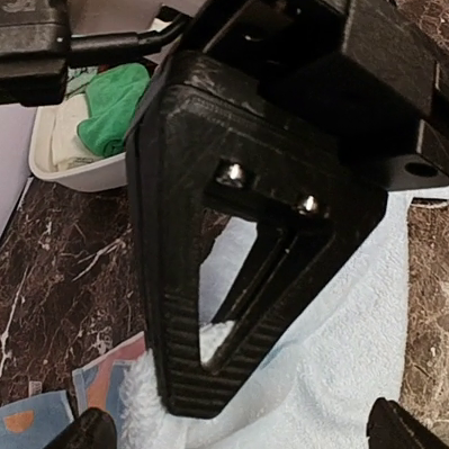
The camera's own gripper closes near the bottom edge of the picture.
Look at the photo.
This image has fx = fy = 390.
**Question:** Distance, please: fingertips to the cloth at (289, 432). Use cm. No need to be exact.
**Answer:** That's about 24 cm.

